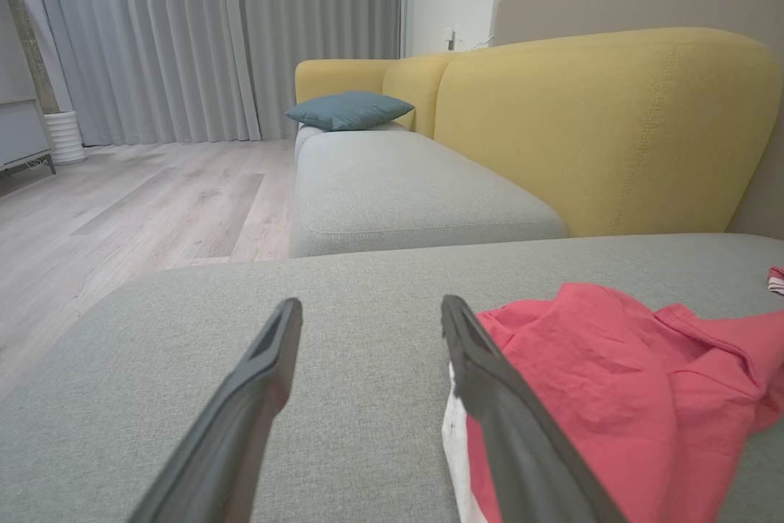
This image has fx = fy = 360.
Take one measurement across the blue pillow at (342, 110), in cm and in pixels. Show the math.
Real size: about 65.3 cm
Edges: (285, 114), (413, 106)
Apparent size = sqrt((413 - 285)^2 + (114 - 106)^2) = 128 px
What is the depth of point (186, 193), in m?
1.96
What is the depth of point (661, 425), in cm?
18.3
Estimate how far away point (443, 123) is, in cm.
147.7
